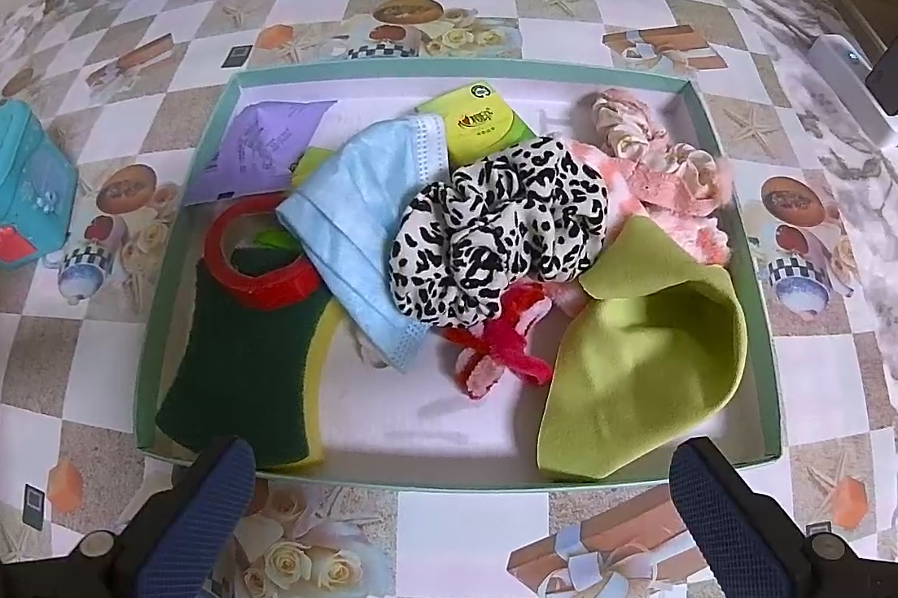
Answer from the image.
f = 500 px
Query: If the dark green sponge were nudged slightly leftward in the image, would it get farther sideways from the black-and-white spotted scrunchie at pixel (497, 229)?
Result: yes
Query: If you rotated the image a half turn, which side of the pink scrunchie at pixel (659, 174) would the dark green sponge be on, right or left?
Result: right
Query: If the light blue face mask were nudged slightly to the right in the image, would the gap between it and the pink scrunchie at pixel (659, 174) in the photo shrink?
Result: yes
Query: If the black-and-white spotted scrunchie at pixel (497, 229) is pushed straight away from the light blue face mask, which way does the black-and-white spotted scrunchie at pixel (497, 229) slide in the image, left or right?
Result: right
